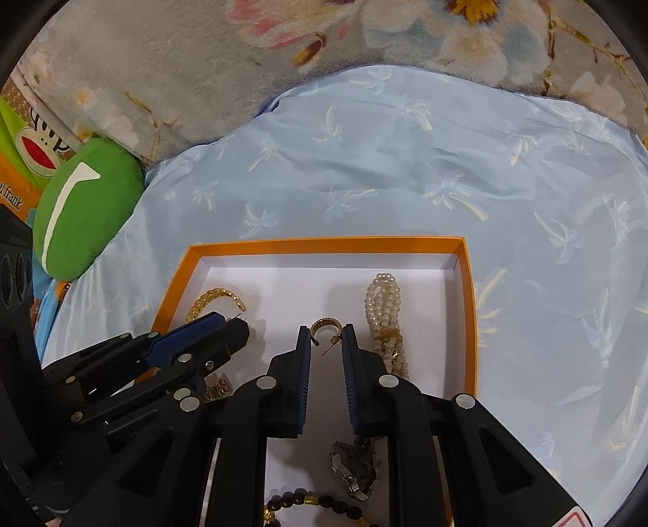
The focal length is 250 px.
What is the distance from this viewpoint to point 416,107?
0.186 m

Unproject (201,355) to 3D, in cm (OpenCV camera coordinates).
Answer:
(-5.9, 3.9, 10.4)

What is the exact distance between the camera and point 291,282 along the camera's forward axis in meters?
0.175

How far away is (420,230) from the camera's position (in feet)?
0.556

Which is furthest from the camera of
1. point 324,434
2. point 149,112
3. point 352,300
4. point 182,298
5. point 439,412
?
point 149,112

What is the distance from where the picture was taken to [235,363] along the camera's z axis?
154 mm

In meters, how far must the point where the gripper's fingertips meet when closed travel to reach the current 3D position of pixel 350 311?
0.029

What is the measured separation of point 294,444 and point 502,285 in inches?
6.14

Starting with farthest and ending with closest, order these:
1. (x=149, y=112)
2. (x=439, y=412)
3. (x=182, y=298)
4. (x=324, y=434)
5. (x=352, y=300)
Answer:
(x=149, y=112) > (x=182, y=298) > (x=352, y=300) > (x=324, y=434) > (x=439, y=412)

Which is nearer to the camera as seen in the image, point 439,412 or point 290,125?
point 439,412

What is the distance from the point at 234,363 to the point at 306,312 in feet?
0.200

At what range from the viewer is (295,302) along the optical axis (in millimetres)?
167

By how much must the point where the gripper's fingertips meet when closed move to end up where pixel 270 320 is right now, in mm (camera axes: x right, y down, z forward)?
(-38, -4, 35)

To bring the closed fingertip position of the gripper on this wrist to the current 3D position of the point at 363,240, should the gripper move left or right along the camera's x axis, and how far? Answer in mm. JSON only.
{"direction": "right", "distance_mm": 21}

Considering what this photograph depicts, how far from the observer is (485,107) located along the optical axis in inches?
6.50

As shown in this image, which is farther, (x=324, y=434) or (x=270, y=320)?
(x=270, y=320)

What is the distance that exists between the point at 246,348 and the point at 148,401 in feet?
0.306

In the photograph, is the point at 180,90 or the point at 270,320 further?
the point at 180,90

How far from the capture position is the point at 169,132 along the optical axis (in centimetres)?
32.3

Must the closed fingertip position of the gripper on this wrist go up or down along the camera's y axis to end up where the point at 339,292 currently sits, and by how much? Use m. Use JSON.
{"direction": "up", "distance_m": 0.024}

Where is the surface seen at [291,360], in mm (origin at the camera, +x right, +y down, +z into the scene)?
(-13, 34, 93)

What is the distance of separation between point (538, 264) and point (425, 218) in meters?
0.092

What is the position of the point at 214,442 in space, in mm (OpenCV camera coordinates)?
(-35, 54, 61)

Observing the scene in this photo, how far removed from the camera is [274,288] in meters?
0.176

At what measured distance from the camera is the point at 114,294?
246mm

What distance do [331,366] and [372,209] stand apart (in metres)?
0.122

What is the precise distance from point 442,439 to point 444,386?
0.057m
